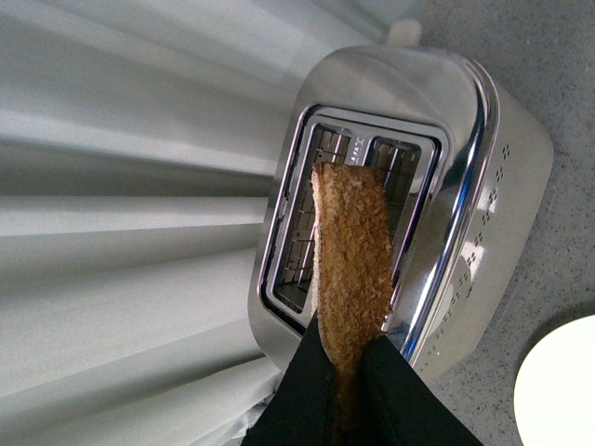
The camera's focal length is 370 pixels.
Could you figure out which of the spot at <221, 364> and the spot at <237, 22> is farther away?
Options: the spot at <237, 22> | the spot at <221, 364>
the spot at <221, 364>
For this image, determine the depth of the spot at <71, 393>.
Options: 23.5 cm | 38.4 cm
38.4 cm
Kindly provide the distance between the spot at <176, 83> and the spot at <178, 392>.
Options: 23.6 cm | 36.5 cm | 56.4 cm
36.5 cm
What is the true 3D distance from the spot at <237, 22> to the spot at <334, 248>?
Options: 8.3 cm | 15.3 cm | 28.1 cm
28.1 cm
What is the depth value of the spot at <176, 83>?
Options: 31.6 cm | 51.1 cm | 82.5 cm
31.6 cm
